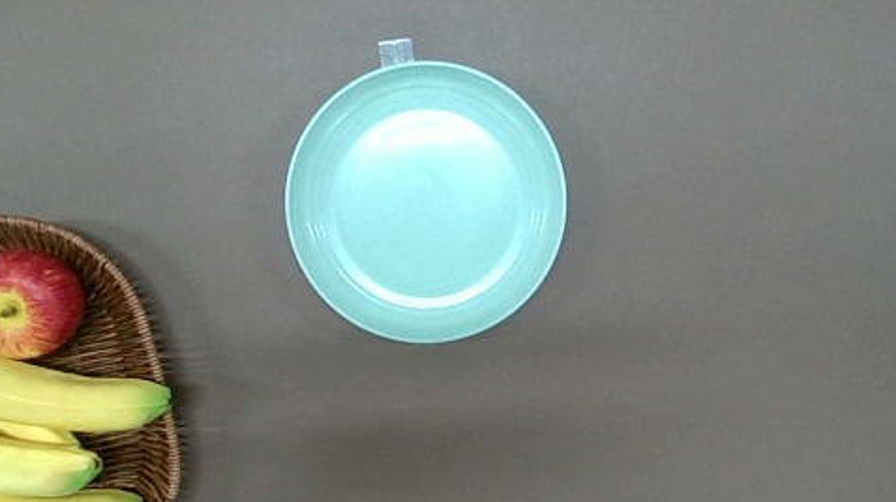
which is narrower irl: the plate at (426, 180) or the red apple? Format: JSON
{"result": "red apple"}
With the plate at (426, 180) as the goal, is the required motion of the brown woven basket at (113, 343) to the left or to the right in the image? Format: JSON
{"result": "right"}
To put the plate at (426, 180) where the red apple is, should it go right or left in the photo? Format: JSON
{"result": "left"}
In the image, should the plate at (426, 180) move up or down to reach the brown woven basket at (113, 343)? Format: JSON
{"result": "down"}
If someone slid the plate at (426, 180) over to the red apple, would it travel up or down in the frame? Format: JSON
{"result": "down"}
